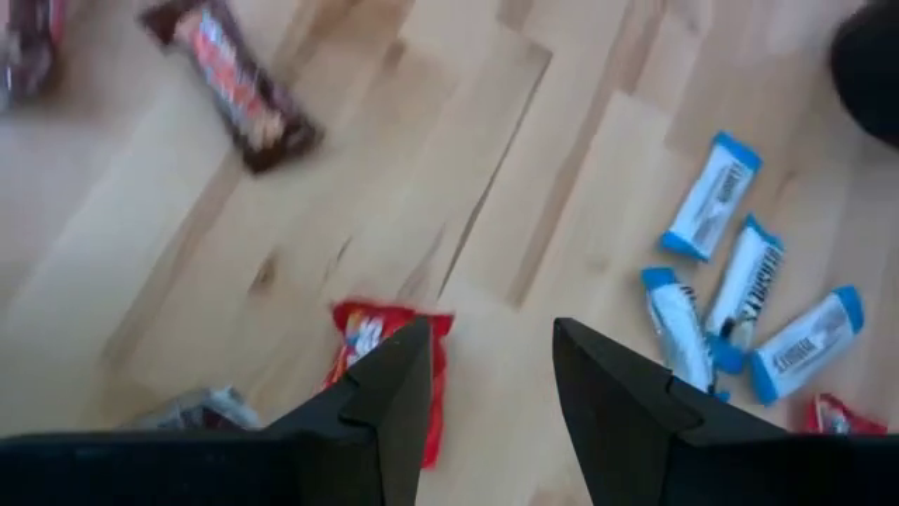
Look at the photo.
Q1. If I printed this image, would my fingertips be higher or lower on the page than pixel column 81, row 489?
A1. higher

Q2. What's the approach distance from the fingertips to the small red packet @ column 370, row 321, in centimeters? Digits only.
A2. 9.7

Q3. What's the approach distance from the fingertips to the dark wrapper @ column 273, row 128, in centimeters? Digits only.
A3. 13.2

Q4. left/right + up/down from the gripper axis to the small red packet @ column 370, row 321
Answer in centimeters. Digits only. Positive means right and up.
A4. (-5.0, -4.8)

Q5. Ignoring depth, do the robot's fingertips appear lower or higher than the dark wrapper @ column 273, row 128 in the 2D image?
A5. lower

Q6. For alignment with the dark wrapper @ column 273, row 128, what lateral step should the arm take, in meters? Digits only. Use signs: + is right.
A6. -0.098

